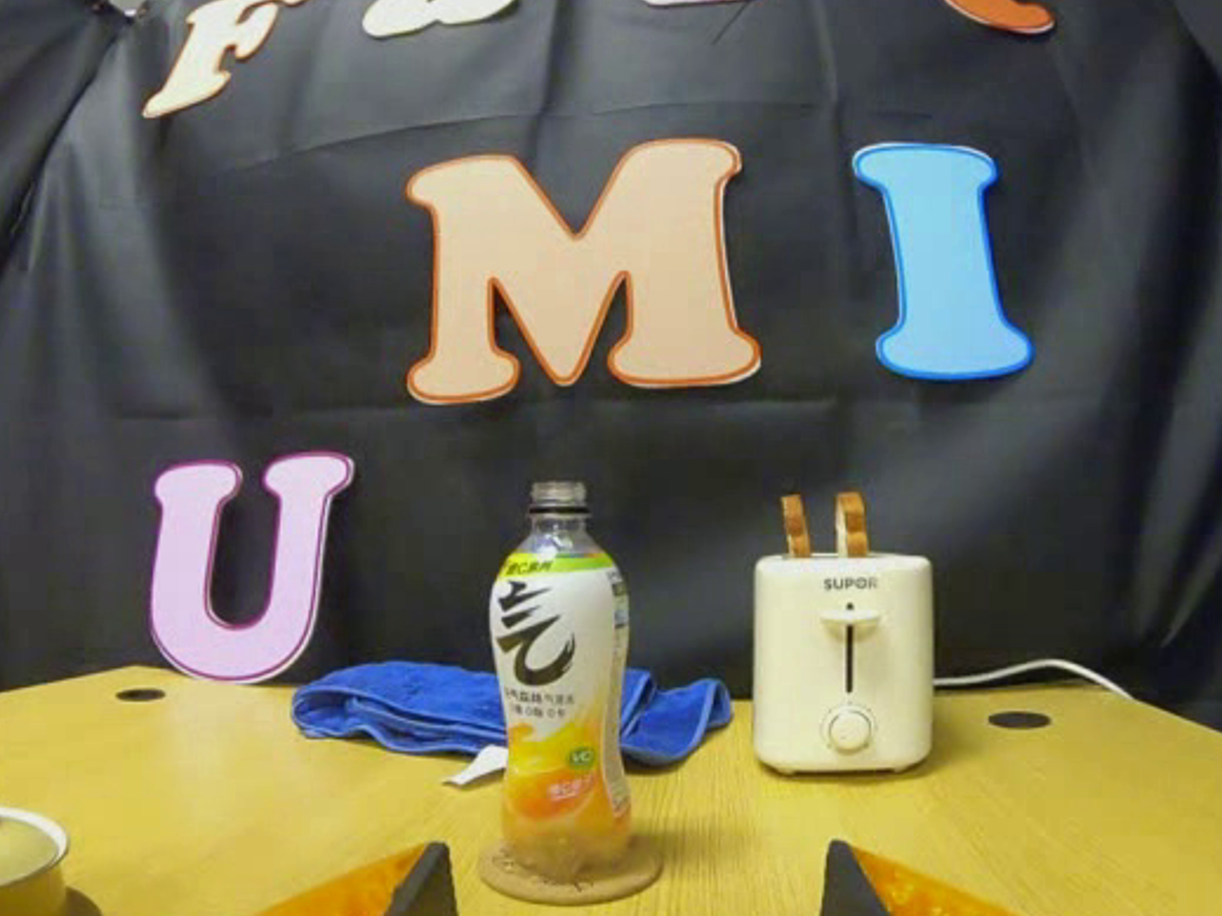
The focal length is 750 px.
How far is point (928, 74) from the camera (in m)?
0.695
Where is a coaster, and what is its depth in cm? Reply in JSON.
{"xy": [509, 877], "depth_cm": 33.1}
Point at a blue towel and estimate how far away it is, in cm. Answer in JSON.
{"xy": [424, 707], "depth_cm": 58.8}
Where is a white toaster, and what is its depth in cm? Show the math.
Pixel: (844, 606)
Opposite edges: (754, 662), (931, 662)
Apparent size = 931 − 754 = 177 px
True size ≈ 12.3 cm
Depth = focal length × true size ÷ apparent size = 750 × 12.3 ÷ 177 = 52.1 cm
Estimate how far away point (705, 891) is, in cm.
32.6
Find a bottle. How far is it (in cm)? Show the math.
Pixel: (561, 594)
Opposite edges: (500, 682), (623, 680)
Apparent size = √((623 − 500)² + (682 − 680)²) = 123 px
True size ≈ 5.5 cm
Depth = focal length × true size ÷ apparent size = 750 × 5.5 ÷ 123 = 33.5 cm
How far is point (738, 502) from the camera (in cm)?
74.9
